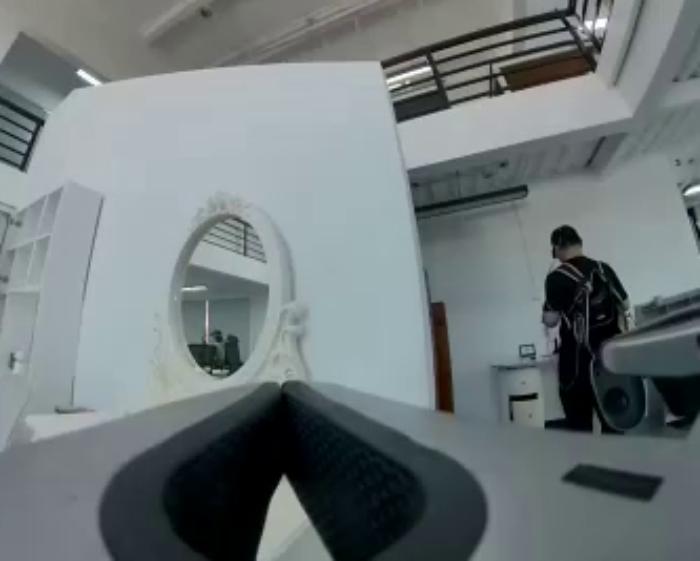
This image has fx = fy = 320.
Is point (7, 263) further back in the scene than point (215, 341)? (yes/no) yes
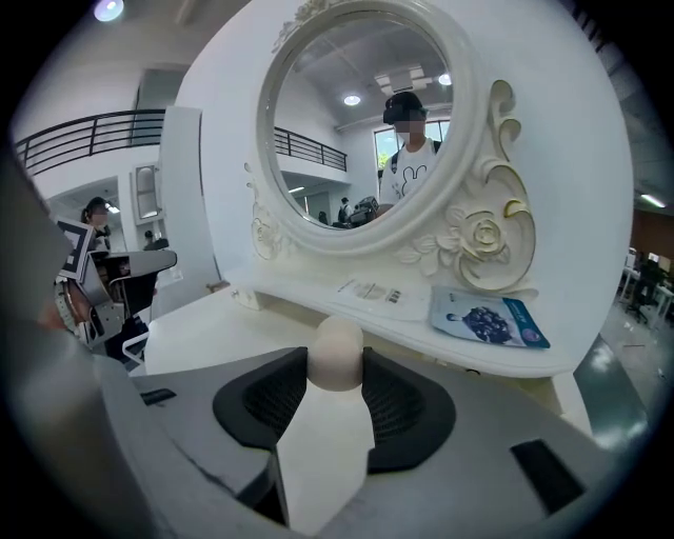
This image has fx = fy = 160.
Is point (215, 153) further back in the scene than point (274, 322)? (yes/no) yes
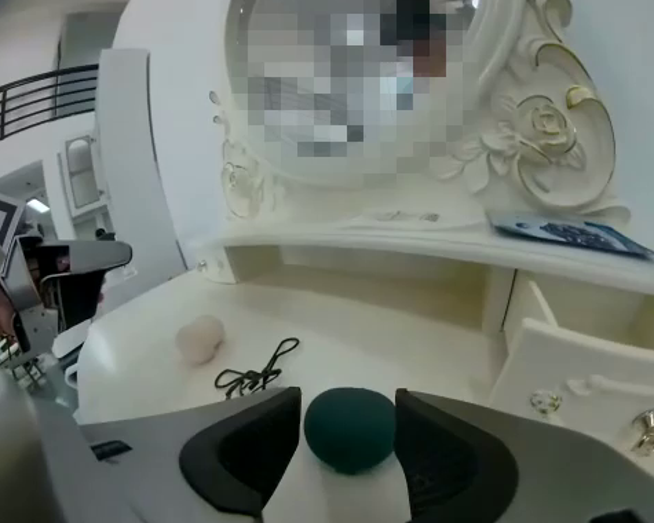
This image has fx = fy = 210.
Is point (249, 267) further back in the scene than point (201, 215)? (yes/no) no
